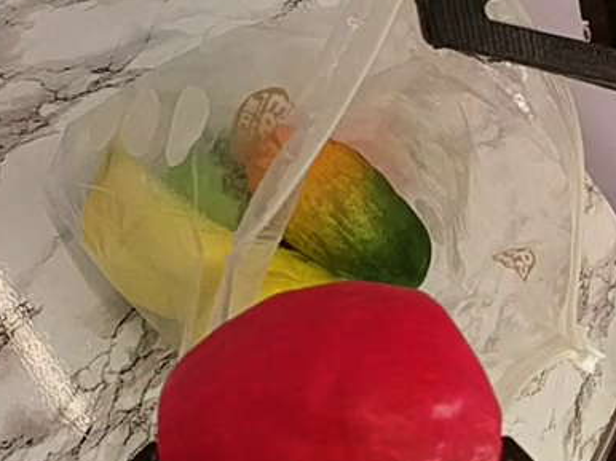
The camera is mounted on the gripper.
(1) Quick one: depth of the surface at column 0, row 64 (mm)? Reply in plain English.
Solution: Its depth is about 327 millimetres.
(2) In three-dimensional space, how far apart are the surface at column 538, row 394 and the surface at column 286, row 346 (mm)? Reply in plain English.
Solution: Close to 414 millimetres.
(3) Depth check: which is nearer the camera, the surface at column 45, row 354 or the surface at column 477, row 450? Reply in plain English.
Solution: I'd say the surface at column 477, row 450.
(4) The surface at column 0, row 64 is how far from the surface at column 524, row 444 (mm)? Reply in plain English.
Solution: Roughly 496 millimetres in a straight line.
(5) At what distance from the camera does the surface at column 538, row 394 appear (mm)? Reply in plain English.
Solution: The surface at column 538, row 394 sits about 424 millimetres away.
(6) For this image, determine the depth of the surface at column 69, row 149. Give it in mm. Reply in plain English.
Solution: Around 326 millimetres.
